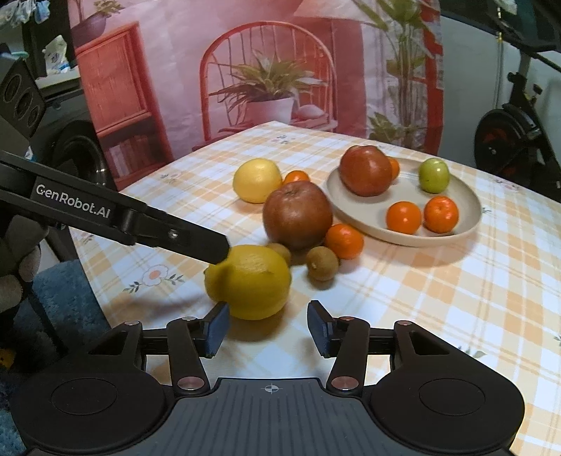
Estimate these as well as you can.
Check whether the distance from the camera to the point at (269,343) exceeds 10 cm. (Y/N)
Y
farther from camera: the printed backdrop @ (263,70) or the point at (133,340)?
the printed backdrop @ (263,70)
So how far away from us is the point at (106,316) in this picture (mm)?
approx. 216 mm
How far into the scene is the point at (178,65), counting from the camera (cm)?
approx. 56.4 cm
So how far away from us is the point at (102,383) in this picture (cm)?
approx. 4.9 cm
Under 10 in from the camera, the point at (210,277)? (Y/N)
Y
